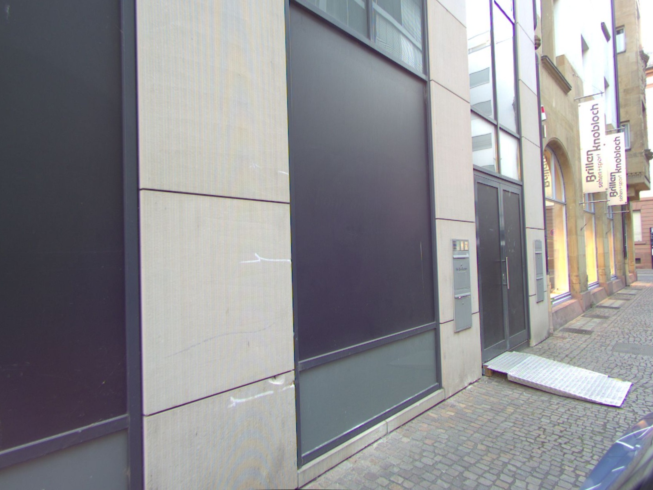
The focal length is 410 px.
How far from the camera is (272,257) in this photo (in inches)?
95.9

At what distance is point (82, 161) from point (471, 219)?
13.3 ft

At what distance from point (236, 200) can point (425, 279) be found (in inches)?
87.3

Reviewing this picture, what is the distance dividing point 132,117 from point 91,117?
0.55ft

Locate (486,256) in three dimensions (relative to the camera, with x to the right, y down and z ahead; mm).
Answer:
(1945, 132, 5052)

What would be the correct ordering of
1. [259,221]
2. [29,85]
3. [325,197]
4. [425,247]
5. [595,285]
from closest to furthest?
[29,85] → [259,221] → [325,197] → [425,247] → [595,285]

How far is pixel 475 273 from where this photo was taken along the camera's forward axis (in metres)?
4.72

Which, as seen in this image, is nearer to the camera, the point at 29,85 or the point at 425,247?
the point at 29,85

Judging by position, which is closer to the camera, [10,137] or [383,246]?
[10,137]

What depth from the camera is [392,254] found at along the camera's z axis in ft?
11.3

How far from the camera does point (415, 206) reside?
380 cm

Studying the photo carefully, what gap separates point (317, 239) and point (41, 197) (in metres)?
1.63

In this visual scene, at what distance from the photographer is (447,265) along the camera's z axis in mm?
4173

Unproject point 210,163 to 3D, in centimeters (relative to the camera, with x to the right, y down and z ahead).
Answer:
(-62, -42, 214)

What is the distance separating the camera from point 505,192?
18.7 ft

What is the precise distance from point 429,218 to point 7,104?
3400mm

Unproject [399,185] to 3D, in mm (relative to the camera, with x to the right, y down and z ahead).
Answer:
(643, -507, 3607)

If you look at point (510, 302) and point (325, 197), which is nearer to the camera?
point (325, 197)

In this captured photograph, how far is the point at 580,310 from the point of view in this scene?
9.35 meters

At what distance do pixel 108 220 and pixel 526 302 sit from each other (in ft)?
19.2

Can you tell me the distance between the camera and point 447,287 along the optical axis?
4.16 meters

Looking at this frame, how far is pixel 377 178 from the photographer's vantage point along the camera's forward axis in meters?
3.35

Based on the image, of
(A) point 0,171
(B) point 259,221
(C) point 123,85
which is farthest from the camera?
(B) point 259,221
